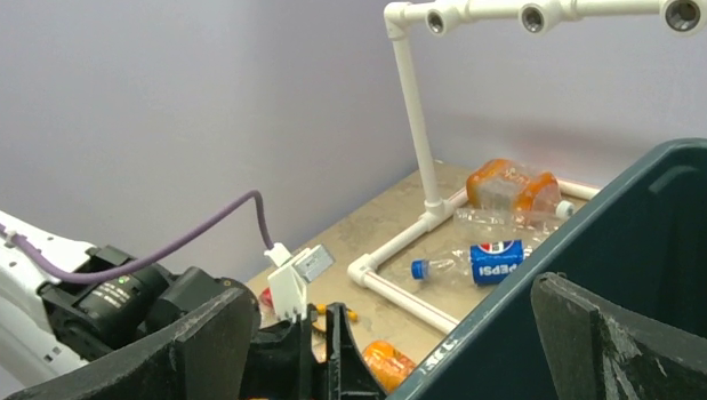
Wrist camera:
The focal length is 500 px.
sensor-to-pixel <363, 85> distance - 39.5 in
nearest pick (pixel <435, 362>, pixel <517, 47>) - pixel <435, 362>
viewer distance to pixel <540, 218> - 30.8 in
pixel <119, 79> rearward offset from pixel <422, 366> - 20.9 in
